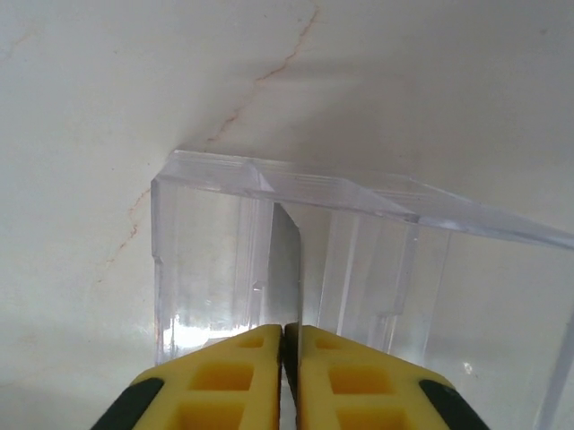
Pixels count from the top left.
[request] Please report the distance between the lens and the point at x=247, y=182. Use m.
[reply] 0.137
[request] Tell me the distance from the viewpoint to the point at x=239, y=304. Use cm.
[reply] 14.9
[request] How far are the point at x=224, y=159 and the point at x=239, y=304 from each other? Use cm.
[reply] 6.1
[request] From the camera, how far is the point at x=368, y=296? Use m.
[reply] 0.141
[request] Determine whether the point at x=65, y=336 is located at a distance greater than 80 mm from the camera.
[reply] yes
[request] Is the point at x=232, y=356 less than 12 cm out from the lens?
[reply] yes
